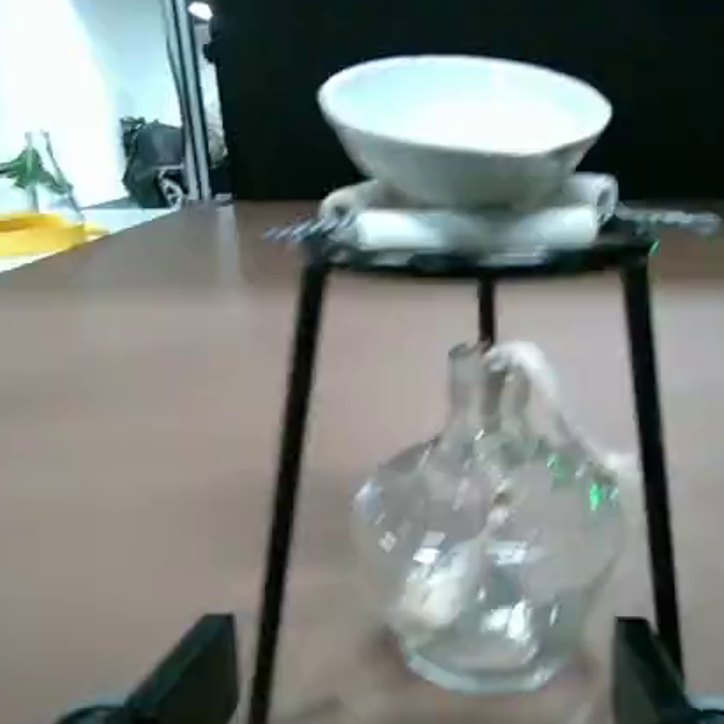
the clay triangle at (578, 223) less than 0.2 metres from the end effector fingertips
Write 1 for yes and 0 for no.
1
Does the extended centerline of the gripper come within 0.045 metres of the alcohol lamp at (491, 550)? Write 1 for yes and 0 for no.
1
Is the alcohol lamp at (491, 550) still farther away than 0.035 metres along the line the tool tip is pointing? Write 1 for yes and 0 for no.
0
